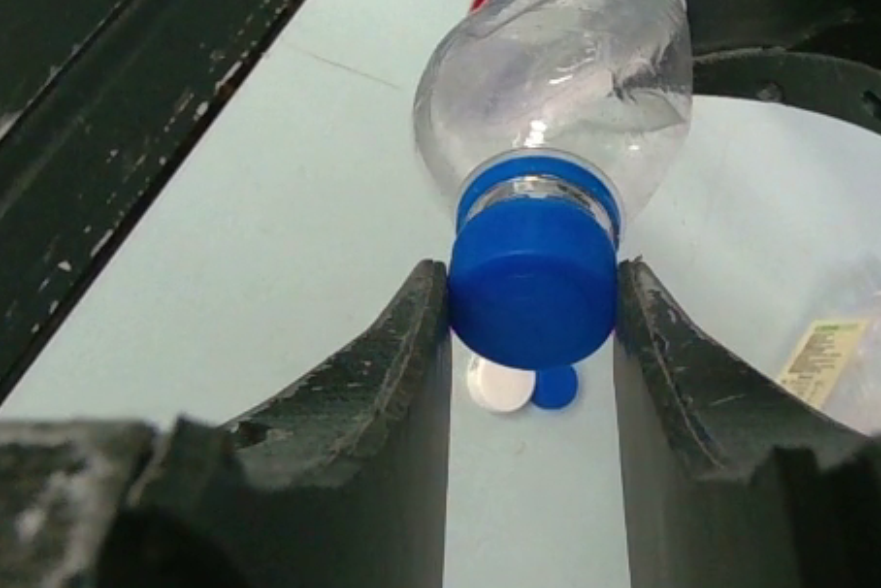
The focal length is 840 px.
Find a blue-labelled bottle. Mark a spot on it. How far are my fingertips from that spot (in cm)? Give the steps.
Where the fingertips would meet: at (534, 280), depth ≈ 14.9 cm
Blue-labelled bottle: at (552, 109), depth ≈ 16.7 cm
Forward = object depth - fingertip depth = 16.7 - 14.9 = 1.8 cm
Right of the fingertips ≈ 0.3 cm
Down from the fingertips ≈ -3.2 cm
Distance = √(forward² + right² + down²) = √(1.8² + 0.3² + (-3.2)²) = 3.7 cm
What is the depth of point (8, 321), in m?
0.348
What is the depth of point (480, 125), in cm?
17.1
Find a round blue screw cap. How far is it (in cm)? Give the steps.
Location: (534, 255)
Edges: (532, 198), (532, 369)
Size in the image = 369 - 198 = 171 px
Actual size ≈ 2.8 cm
Distance from the camera = focal length × actual size / size in the image = 840 × 2.8 / 171 = 13.8 cm
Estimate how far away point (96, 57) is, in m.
0.384
